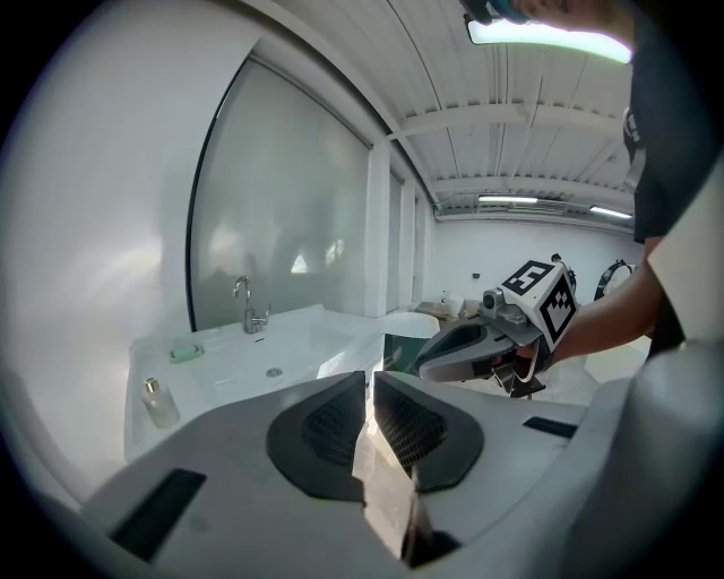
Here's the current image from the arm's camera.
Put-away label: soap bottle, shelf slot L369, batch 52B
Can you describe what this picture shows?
A fisheye view over a gripper's dark textured jaws shows a white sink with a tap on the left, and a person's arm with a second gripper bearing black-and-white markers on the right.
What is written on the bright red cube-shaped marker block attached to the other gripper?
The marker block isn't red; it is white with black square patterns rather than writing.
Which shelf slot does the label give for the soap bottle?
Slot L369
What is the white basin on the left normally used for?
It is normally used for washing hands or other things with water.
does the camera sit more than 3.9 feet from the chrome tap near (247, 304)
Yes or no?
No
